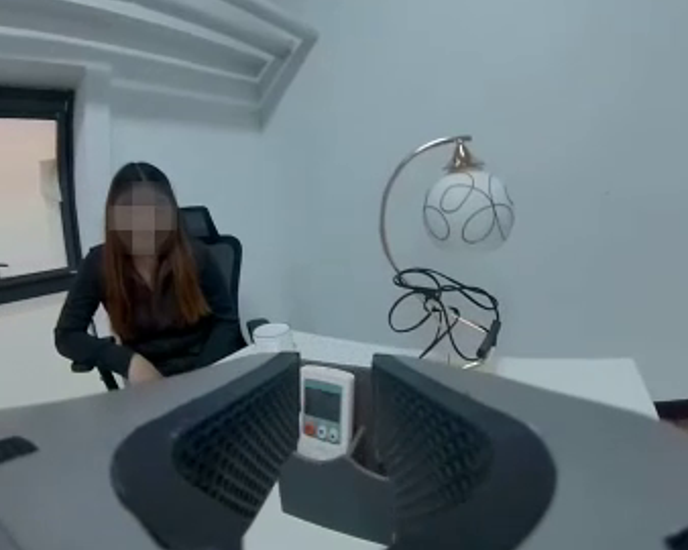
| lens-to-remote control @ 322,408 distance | 30.5 cm |
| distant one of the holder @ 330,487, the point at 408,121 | the point at 408,121 |
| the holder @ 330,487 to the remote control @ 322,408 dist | 7.8 cm |
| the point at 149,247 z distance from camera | 78.1 cm |
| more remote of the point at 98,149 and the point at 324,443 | the point at 98,149 |
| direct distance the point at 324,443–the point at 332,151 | 137.6 cm |
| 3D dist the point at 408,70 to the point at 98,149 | 135.5 cm |
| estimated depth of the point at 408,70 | 112.7 cm |
